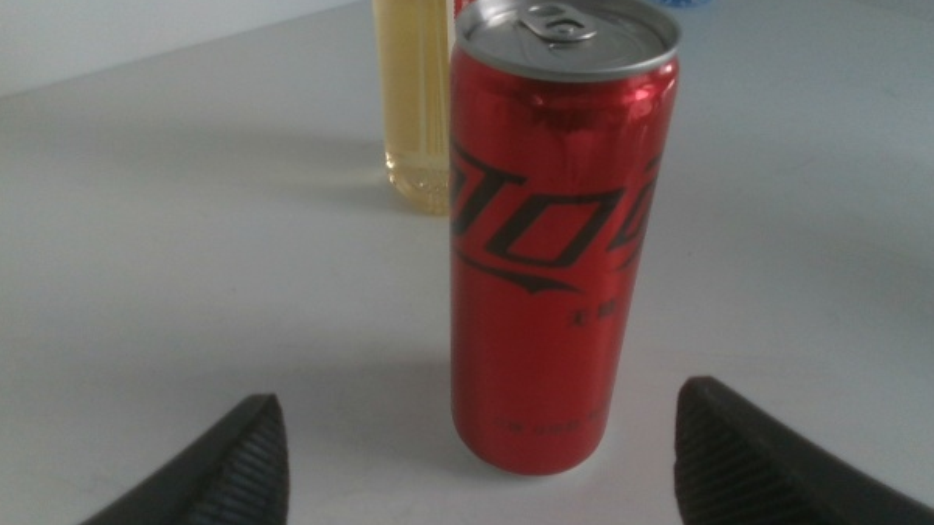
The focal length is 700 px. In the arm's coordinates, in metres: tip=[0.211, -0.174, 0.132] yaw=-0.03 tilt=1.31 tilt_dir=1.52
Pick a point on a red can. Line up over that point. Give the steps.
Red can: at (563, 229)
Spot straight below the gripper: below the picture
Offset right in the picture ≈ 0.020 m
Offset up in the picture ≈ 0.062 m
Picture right, in the arm's axes = (cos(yaw), sin(yaw)) = (cos(-0.03), sin(-0.03)) = (1.000, -0.030)
Picture up, in the arm's axes = (-sin(yaw), cos(yaw)) = (0.030, 1.000)
Move = offset right * picture right + offset up * picture up = 0.020 * (1.000, -0.030) + 0.062 * (0.030, 1.000) = (0.022, 0.061) m
Target = tip + move = (0.211, -0.174) + (0.022, 0.061) = (0.233, -0.113) m
Length of the move = sqrt(0.022^2 + 0.061^2) = 0.065 m
Already lined up (within 0.02 m)? 0.065 >= 0.02, so no
